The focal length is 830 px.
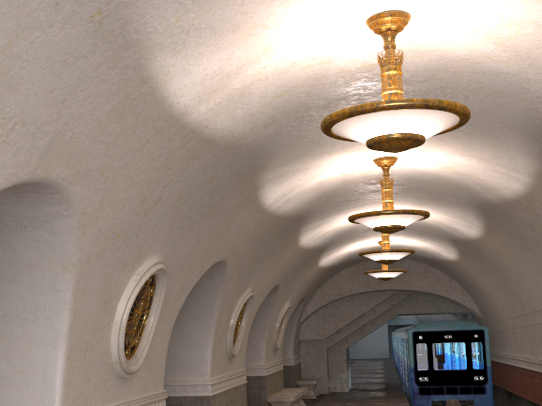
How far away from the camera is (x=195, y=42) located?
17.4 ft

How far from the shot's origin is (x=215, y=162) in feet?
25.5

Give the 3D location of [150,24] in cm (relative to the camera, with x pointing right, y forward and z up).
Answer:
(-69, 475, 102)

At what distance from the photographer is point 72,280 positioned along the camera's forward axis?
20.9 feet

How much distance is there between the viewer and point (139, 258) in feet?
25.3

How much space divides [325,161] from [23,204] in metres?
5.02

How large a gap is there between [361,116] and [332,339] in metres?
21.3

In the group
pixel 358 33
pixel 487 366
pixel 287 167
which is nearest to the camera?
pixel 358 33

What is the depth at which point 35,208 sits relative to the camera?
5799 millimetres

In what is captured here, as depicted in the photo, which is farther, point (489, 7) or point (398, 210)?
point (398, 210)

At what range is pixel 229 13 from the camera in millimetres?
5152

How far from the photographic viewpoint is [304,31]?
5.89m

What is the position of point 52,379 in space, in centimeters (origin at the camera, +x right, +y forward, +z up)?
(-175, 652, -141)

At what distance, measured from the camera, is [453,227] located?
623 inches

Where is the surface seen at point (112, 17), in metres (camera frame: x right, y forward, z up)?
(-0.84, 4.42, 0.99)

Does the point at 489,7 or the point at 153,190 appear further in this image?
the point at 153,190

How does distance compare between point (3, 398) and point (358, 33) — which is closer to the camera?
point (358, 33)

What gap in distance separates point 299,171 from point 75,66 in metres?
5.70

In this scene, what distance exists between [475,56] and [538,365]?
1171 centimetres

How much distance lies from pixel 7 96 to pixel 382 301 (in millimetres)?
22059

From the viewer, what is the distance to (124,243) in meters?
7.13

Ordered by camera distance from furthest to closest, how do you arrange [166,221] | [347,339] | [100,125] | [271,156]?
[347,339], [271,156], [166,221], [100,125]

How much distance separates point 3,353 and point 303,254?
416 inches
